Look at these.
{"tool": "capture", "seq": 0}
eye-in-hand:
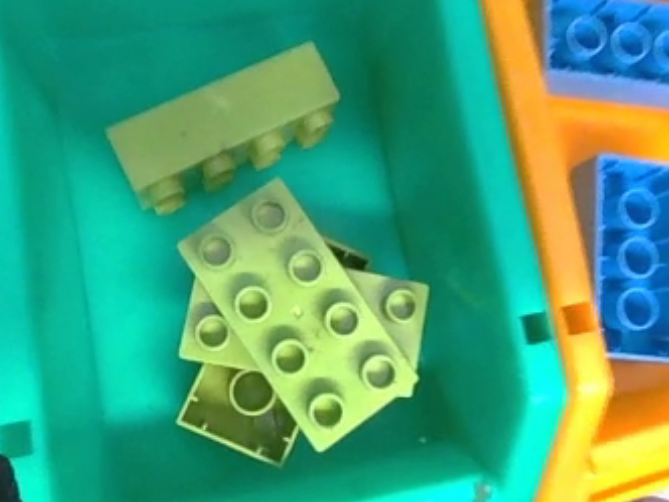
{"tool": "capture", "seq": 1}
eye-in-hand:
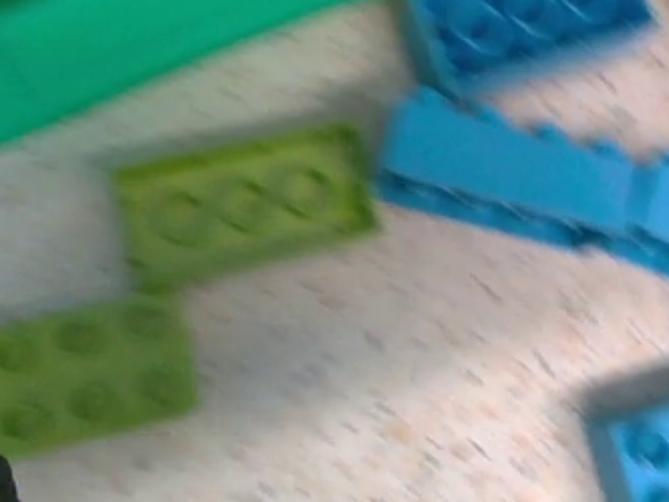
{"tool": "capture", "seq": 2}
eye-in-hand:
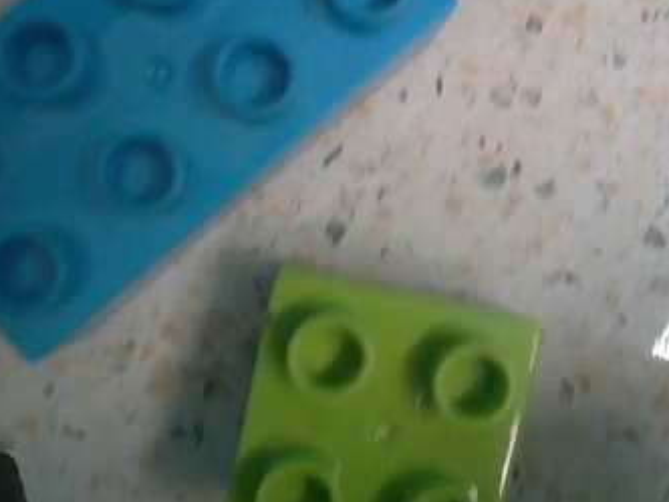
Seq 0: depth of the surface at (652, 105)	26.7 cm
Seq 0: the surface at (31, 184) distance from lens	18.1 cm
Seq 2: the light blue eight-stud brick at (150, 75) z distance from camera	8.7 cm
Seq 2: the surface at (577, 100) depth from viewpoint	10.8 cm
